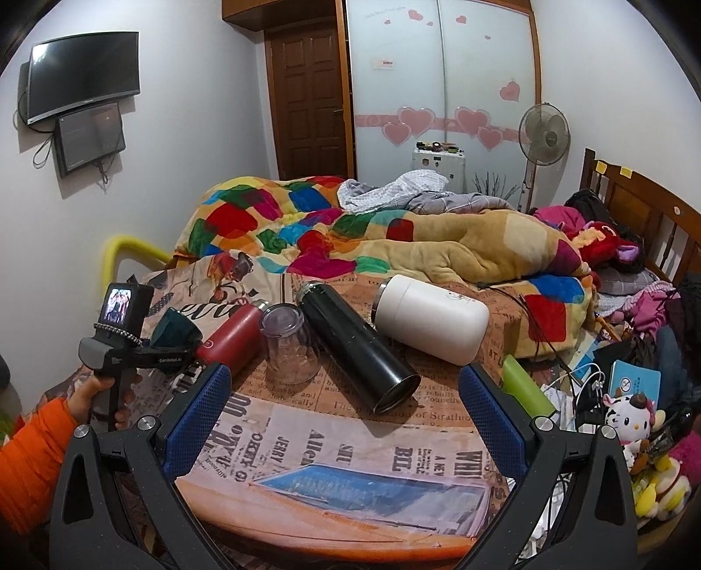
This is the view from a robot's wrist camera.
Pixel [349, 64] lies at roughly 1504 mm from the camera.
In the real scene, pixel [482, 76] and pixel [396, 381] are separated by 2211 mm, point to point.
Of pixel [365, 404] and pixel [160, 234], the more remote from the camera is pixel [160, 234].
